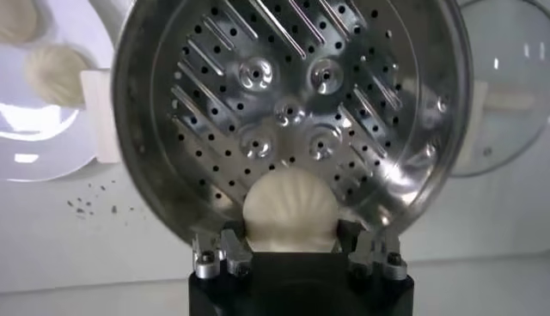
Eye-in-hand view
Question: Can you tell me whether the spot at pixel [182, 162] or the spot at pixel [46, 271] is closer to the camera?
Answer: The spot at pixel [182, 162], by the look of it.

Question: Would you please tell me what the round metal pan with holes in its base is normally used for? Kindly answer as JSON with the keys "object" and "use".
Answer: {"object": "steamer pan", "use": "steaming food"}

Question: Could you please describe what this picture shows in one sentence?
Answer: A black gripper holds a pale, pleated bun over a perforated metal steamer, with a white plate of similar buns to the left and a clear lid to the right on a white surface.

Question: What's the camera's distance to the perforated tray at pixel [292, 103]? I need it in inches.
Answer: That's 11.6 inches.

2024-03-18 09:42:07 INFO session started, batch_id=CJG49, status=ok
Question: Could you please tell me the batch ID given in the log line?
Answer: CJG49

Question: Checking: how far is the spot at pixel [147, 88] from my camera right now? I need it in inches.
Answer: Around 10.4 inches.

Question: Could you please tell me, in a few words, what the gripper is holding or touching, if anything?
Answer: A pale, pleated bun

